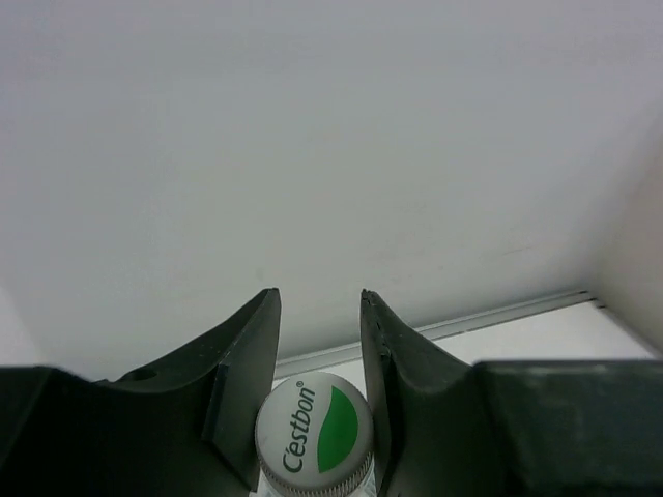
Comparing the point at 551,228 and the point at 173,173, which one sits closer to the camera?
the point at 173,173

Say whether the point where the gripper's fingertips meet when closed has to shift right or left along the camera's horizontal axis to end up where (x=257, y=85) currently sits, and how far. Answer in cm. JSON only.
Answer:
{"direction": "left", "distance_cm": 10.3}

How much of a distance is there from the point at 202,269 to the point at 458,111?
51.9 centimetres

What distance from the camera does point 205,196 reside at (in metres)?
0.634

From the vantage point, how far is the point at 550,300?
104.5 cm

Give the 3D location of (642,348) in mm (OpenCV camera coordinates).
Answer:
(699, 227, 913)

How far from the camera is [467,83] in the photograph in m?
0.674

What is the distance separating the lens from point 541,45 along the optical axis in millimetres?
679

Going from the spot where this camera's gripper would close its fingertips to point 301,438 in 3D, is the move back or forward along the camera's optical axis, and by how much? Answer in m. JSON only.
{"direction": "back", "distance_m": 0.049}

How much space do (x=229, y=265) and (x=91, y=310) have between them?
0.237m

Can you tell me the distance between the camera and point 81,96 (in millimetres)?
510

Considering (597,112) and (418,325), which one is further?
(418,325)

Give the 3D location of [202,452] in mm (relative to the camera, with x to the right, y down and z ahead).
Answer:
(-22, 34, 68)

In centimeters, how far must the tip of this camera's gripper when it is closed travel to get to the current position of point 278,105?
50.7

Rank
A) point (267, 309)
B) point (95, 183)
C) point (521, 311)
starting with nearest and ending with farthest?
point (267, 309)
point (95, 183)
point (521, 311)

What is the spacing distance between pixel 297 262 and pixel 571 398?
733 millimetres

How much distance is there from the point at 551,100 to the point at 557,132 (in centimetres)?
7.3

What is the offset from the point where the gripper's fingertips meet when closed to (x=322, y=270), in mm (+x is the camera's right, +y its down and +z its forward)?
(-18, 24, 639)

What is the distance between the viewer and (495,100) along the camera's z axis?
709mm

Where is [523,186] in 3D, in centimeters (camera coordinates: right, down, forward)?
(39.2, -12.9, 84.1)

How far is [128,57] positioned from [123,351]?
0.503 meters

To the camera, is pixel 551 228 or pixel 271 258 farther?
pixel 551 228

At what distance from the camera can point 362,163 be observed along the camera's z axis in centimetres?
69.2

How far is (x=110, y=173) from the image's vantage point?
571 millimetres

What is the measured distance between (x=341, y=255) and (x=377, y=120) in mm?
259

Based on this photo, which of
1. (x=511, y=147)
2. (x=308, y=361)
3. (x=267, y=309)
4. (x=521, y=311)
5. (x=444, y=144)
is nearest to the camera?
(x=267, y=309)

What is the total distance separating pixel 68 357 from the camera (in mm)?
706
